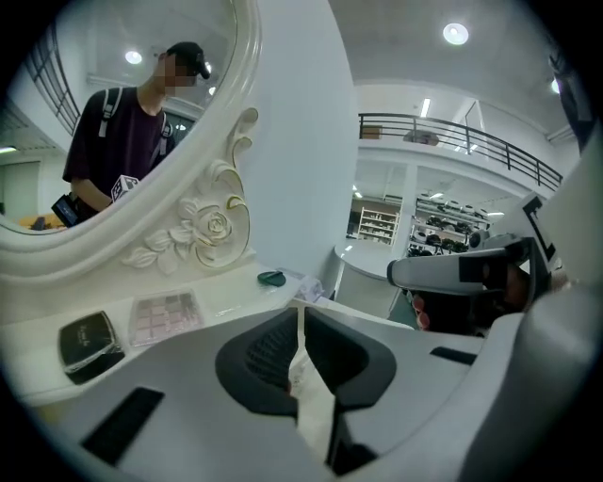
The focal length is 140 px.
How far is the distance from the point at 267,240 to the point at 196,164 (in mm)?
253

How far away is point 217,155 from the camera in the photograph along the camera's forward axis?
0.192 meters

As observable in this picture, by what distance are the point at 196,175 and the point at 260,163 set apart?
0.163m

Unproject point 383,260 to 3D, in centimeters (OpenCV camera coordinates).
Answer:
(59.0, 14.6, 92.5)

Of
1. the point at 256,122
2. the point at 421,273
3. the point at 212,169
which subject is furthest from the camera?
the point at 256,122

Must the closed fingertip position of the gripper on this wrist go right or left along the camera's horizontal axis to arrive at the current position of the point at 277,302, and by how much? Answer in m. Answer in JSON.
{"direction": "left", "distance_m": 0.045}

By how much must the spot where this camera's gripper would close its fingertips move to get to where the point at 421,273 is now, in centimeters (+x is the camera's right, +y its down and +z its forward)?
(8.6, -2.7, -1.9)

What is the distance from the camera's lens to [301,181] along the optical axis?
478mm

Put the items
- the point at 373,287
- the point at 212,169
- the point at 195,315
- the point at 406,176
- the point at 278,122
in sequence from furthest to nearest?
1. the point at 406,176
2. the point at 373,287
3. the point at 278,122
4. the point at 212,169
5. the point at 195,315

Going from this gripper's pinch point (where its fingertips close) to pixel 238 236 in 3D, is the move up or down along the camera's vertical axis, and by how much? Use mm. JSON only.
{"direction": "up", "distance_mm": 59}

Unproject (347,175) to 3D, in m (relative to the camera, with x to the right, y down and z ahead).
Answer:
(0.391, -0.543, 1.115)

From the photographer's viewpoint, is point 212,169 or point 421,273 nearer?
point 421,273

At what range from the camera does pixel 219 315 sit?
0.153 metres

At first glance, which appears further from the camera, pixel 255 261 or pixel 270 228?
pixel 270 228

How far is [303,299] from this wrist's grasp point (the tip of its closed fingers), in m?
0.198

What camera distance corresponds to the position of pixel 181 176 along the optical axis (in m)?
0.152

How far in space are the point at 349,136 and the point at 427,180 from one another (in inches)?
122.01

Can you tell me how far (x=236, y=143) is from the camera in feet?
0.699

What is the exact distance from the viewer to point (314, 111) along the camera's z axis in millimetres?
439

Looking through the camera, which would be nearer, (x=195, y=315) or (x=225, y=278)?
(x=195, y=315)

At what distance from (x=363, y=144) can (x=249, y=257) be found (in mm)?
3776

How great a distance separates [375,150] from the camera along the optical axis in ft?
9.244

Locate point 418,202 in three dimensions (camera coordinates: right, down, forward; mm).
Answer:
(2771, -870, 2745)

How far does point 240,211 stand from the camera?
0.859 ft

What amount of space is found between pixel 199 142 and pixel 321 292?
16.18 inches

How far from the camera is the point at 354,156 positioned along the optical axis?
130.0cm

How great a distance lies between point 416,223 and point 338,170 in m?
3.169
